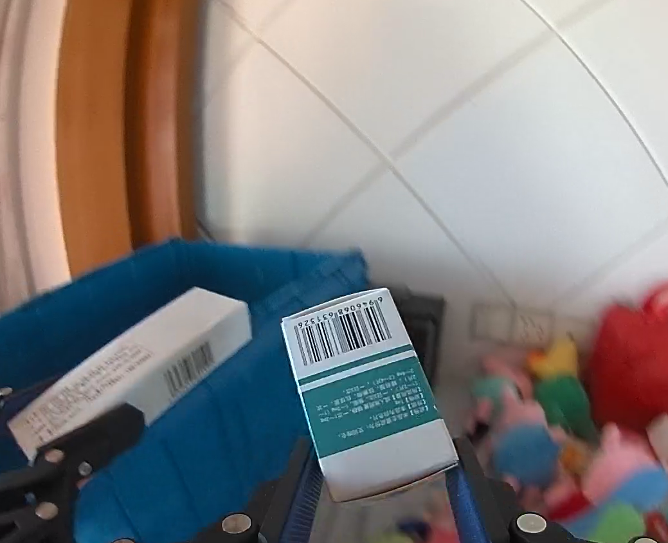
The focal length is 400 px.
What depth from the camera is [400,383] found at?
108 millimetres

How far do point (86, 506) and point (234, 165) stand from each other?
769 millimetres

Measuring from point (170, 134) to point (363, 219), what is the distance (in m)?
0.452

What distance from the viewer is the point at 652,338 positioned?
50.4 centimetres

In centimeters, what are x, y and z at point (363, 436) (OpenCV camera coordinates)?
(0.7, 4.4, 10.0)

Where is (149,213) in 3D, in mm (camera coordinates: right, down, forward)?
(-422, -144, 836)

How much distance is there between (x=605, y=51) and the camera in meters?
0.526

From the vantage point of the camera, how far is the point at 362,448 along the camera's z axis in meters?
0.098

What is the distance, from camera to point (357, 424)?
0.336 feet

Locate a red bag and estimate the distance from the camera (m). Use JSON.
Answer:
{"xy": [666, 367], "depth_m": 0.479}

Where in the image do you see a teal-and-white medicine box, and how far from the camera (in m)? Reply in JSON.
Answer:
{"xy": [370, 399], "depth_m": 0.106}

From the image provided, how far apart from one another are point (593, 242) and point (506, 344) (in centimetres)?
27.4

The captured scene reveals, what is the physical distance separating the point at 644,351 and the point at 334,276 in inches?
20.76

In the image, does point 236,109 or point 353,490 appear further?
point 236,109

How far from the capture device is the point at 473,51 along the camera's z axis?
62.2cm

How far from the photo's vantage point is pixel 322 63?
28.43 inches

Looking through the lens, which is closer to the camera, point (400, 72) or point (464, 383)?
point (400, 72)

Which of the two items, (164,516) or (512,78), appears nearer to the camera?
(164,516)

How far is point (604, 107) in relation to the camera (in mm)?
561
